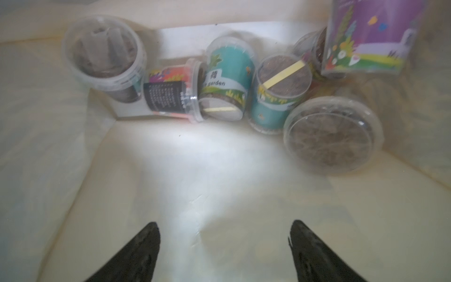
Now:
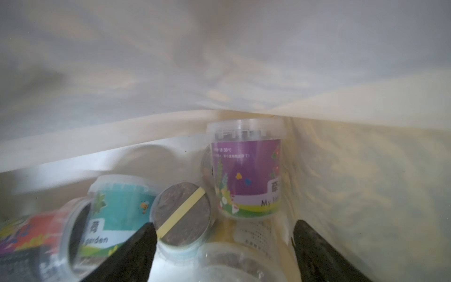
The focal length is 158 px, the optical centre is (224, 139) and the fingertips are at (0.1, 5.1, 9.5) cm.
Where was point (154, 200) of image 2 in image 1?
[256, 67]
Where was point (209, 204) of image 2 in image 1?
[308, 74]
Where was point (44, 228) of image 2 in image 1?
[180, 70]
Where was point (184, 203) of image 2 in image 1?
[284, 70]
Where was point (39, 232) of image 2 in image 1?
[177, 73]
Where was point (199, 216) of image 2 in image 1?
[299, 80]
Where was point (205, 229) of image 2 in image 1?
[304, 91]
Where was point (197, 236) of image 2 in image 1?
[297, 94]
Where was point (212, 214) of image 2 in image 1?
[311, 82]
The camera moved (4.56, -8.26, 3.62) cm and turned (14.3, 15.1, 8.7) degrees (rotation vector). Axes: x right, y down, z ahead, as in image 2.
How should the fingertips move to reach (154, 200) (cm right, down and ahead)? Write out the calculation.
Same point in image 1: (256, 67)
Lens distortion: small, but non-square pixels can throw off triangulation
Estimated depth: about 14.9 cm
Right of the camera: about -6.6 cm
Down from the camera: about 5.4 cm
From the fingertips = (right, down, depth) - fingertips = (-6.6, 5.4, 14.9) - (0.1, 5.1, 9.5) = (-6.7, 0.3, 5.4) cm
Would closing now pinch that exact spot? no
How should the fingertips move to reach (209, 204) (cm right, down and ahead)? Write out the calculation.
Same point in image 1: (308, 74)
Lens distortion: small, but non-square pixels can throw off triangulation
Estimated depth: about 14.4 cm
Right of the camera: about -1.4 cm
Down from the camera: about 5.5 cm
From the fingertips = (right, down, depth) - fingertips = (-1.4, 5.5, 14.4) - (0.1, 5.1, 9.5) = (-1.5, 0.4, 4.9) cm
Would closing now pinch that exact spot? no
